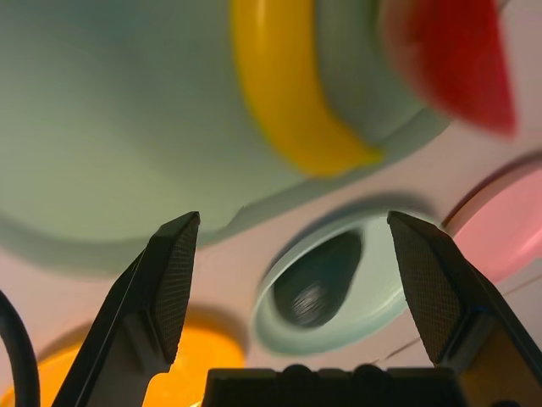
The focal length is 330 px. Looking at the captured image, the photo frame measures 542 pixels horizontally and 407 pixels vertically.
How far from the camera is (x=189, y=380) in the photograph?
31.9 cm

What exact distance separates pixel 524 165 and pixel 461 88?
18.7 centimetres

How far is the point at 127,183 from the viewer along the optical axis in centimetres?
19.8

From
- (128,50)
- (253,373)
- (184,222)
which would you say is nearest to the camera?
(253,373)

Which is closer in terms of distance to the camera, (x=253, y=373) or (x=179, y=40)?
(x=253, y=373)

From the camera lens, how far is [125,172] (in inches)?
7.65

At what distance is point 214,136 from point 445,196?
219mm

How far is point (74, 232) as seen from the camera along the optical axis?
20.8 cm

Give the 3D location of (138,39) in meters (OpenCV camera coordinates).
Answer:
(-0.061, -0.078, 0.157)

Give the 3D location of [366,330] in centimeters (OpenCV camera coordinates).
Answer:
(11.3, 14.3, 37.3)

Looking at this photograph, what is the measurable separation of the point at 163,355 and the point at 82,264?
0.165 meters

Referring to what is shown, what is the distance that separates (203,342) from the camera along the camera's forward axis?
0.292 metres

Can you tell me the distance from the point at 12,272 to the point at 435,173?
31.8 cm

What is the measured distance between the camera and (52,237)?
0.206 metres

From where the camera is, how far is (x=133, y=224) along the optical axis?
21.6cm

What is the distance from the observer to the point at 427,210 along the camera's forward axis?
301 millimetres

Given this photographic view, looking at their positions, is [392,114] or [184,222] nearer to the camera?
[184,222]

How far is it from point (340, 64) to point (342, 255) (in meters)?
0.138

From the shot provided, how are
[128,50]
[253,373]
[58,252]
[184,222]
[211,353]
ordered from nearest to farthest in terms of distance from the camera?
[253,373] → [184,222] → [128,50] → [58,252] → [211,353]

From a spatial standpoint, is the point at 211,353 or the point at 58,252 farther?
the point at 211,353

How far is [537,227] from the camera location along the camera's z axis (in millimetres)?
368

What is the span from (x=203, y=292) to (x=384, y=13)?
0.234m

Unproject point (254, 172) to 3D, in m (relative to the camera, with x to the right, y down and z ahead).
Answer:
(-0.008, -0.020, 0.221)
